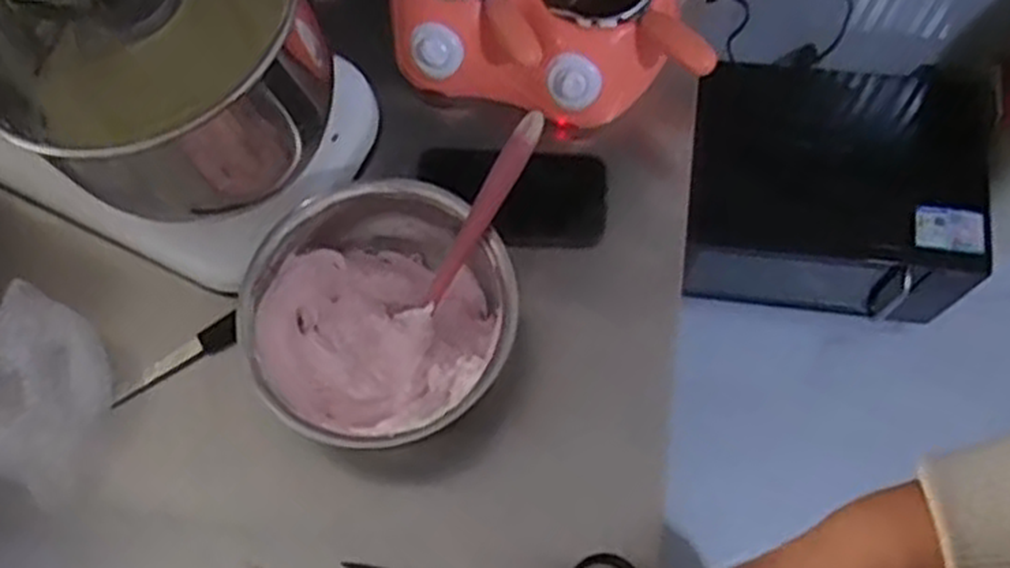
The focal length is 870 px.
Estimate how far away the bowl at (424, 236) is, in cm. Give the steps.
Endpoints: (236, 313), (519, 313)
Actual span ≈ 21.8 cm
Span in the image = 519 − 236 = 283 px
Distance from the camera = focal length × actual span ÷ span in the image = 870 × 21.8 ÷ 283 = 67.0 cm
